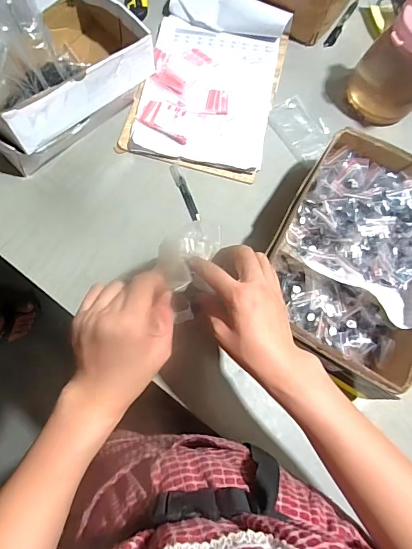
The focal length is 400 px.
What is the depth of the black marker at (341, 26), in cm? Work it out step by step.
Edges: (356, 0), (326, 48)
Actual span across the view ≈ 10.6 cm
Apparent span = √((356 - 326)² + (48 - 0)²) = 57 px
Distance = focal length × actual span / apparent span = 400 × 10.6 / 57 = 74.4 cm
